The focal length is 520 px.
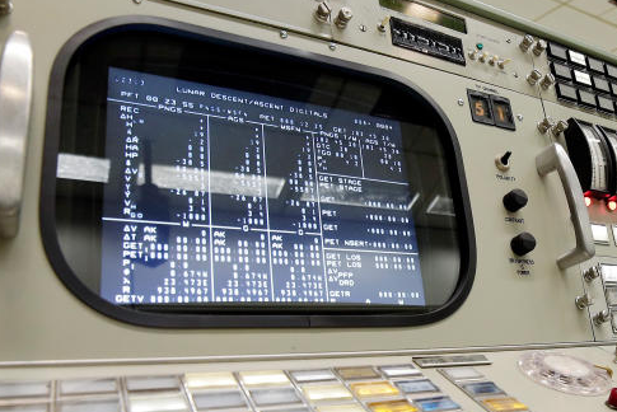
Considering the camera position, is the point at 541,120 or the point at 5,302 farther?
the point at 541,120

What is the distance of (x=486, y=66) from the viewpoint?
3.69 feet

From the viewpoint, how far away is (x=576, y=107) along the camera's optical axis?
1.19 m

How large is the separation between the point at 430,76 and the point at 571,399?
665 millimetres

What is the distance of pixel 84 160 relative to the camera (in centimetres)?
81

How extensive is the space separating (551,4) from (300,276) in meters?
4.77

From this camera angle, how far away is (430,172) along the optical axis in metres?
1.01

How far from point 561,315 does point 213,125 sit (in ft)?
2.33

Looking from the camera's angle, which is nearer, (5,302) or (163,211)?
(5,302)

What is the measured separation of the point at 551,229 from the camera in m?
0.99

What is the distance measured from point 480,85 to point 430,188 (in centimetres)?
28

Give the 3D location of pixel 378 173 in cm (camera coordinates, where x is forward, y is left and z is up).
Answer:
(98, -14, 6)

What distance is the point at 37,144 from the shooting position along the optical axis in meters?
0.74

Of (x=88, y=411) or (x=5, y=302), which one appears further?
(x=5, y=302)

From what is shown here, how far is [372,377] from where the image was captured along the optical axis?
65 cm

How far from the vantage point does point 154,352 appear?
0.67 m

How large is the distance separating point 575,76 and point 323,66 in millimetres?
683

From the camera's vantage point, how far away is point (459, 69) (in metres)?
1.09

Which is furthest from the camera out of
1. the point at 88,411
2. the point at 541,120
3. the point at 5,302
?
the point at 541,120

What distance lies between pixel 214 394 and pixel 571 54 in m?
1.18

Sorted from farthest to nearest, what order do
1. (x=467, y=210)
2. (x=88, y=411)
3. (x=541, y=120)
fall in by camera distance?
(x=541, y=120)
(x=467, y=210)
(x=88, y=411)

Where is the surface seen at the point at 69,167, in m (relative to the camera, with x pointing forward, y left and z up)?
(0.80, 0.31, 0.05)

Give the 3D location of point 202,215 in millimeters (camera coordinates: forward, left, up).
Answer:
(841, 148, -18)
